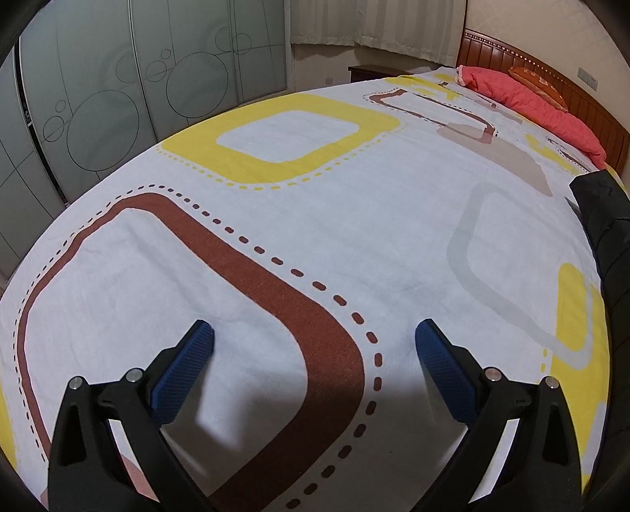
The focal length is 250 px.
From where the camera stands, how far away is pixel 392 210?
0.472 feet

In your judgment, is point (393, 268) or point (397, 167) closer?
point (393, 268)

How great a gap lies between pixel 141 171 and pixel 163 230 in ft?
0.335

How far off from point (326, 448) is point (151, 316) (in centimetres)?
10.0

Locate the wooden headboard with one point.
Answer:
(555, 81)

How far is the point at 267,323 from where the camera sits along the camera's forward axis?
10.1cm

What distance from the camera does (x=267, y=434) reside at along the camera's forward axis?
0.073 m

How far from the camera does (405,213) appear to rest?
0.468 ft

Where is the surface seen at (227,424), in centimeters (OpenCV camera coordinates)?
(-3.4, 6.6, 7.4)

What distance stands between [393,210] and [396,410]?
4.41 inches

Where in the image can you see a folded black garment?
(607, 237)

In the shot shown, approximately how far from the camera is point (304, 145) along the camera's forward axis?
0.637ft

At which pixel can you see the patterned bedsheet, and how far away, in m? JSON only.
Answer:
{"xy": [316, 205], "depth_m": 0.144}

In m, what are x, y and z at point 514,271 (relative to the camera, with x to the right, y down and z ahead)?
(0.126, 0.010, 0.116)

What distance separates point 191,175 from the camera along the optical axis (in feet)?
0.548

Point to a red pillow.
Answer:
(531, 101)

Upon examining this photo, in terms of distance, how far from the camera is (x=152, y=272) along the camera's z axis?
0.377ft

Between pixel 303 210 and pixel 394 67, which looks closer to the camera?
pixel 303 210

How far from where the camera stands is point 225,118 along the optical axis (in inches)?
9.65

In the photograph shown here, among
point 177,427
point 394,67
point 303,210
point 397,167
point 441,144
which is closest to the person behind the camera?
point 177,427

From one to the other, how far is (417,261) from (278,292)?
0.072m
